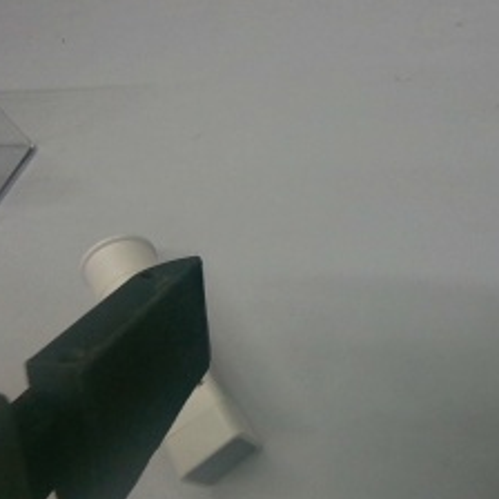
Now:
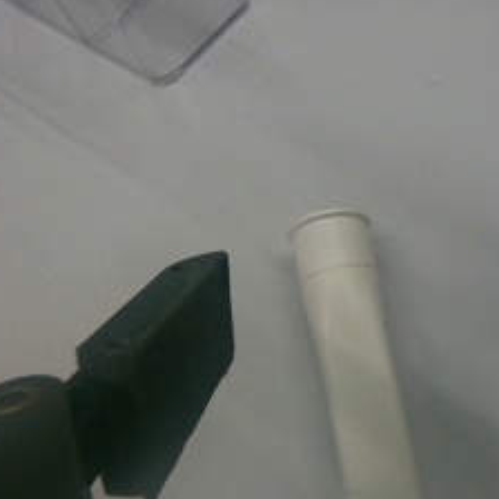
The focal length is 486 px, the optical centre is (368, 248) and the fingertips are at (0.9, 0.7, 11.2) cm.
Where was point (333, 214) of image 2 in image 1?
[116, 240]
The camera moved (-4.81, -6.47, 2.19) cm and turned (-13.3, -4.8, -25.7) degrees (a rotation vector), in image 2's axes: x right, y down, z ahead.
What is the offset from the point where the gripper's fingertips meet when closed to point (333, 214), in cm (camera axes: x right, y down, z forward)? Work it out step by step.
Match in image 1: (116, 240)
Lens distortion: small
With the camera's turn undone = (116, 240) rotated by (13.3, 4.8, 25.7) degrees = (206, 27)
Shift in y = 27 - 214 = -187 px
Pixels from centre = 27 - 248 = -221 px
Depth = (focal length × move down - pixels from centre × move ahead) / shift = (486 × (-6.47) - (-221) × 2.19) / (-187) = (-3144.42 - (-483.99)) / (-187) = -2660.43 / (-187) = 14.2 cm
Right of the camera = (x - centre x) × depth / focal length = (333 - 368) × 14.2 / 486 = -1.0 cm
Down from the camera = (y - centre y) × depth / focal length = (214 - 248) × 14.2 / 486 = -1.0 cm
Offset = (right, down, depth) - fingertips = (-1.0, -1.0, 14.2) - (0.9, 0.7, 11.2) = (-1.9, -1.7, 3.0) cm
Between the fingers? no
